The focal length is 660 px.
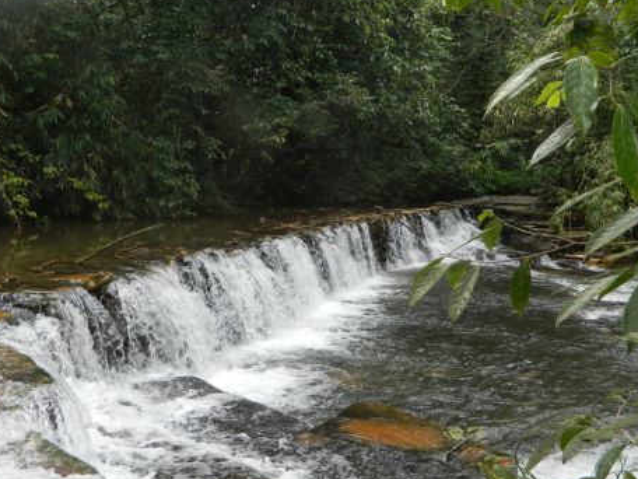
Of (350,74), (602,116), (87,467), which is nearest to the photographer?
(87,467)

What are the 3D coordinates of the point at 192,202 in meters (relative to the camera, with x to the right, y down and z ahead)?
(-2.27, -0.67, 11.83)

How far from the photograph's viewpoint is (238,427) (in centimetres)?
445

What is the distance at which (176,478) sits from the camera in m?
3.65

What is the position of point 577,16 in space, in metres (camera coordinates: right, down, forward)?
(0.40, -0.34, 1.00)

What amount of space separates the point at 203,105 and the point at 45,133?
3128 mm

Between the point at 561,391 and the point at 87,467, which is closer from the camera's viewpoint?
the point at 87,467

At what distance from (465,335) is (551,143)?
644cm

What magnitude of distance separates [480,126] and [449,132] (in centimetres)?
162

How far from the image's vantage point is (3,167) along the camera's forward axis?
939cm

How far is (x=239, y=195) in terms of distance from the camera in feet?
44.6

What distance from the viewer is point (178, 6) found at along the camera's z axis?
11.1m

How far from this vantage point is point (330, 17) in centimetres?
1237

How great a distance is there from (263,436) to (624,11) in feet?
11.8

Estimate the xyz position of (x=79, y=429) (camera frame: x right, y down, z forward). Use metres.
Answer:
(-1.45, 1.14, 4.00)

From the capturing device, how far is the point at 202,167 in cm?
1253

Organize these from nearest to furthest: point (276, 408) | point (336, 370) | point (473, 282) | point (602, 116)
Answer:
point (473, 282), point (276, 408), point (336, 370), point (602, 116)

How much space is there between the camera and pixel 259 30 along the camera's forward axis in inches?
456

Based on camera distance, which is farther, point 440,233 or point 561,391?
point 440,233

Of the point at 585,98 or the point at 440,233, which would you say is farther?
the point at 440,233

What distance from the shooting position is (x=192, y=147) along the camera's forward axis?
11.7 meters

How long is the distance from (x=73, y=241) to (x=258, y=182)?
19.1ft

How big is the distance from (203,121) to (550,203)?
7.50 metres
